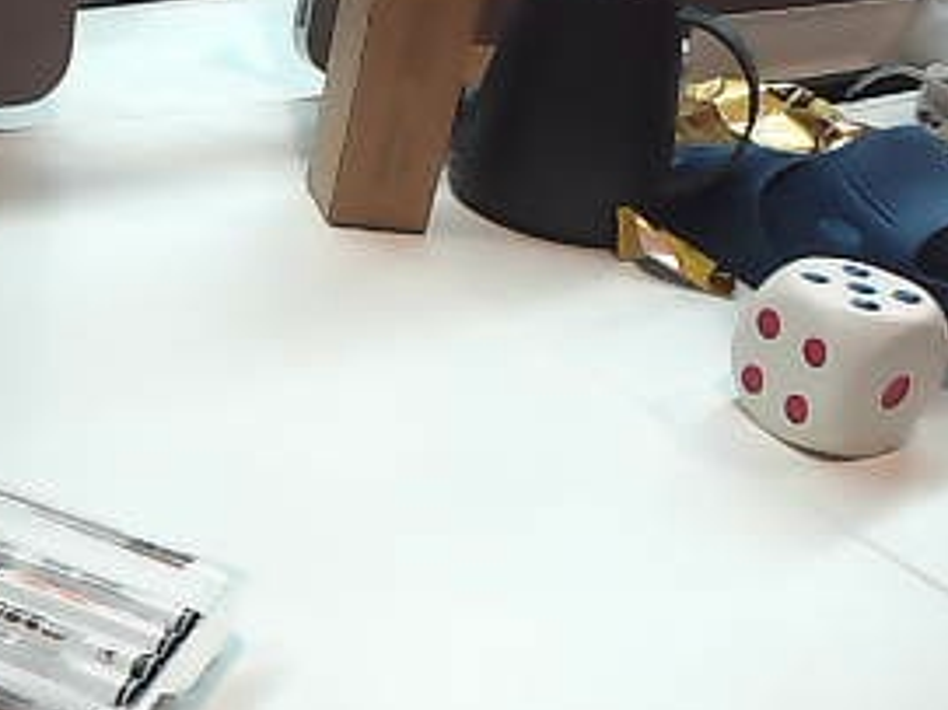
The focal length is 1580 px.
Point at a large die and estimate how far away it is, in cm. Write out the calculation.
Position in the image: (841, 351)
Edges: (735, 331), (938, 382)
Apparent span = sqrt((938 - 735)**2 + (382 - 331)**2) = 209 px
True span ~ 10.7 cm
Depth = focal length * true span / apparent span = 1580 * 10.7 / 209 = 80.9 cm
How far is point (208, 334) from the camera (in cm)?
82.9
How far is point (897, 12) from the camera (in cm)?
159.2
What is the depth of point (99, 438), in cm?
72.2
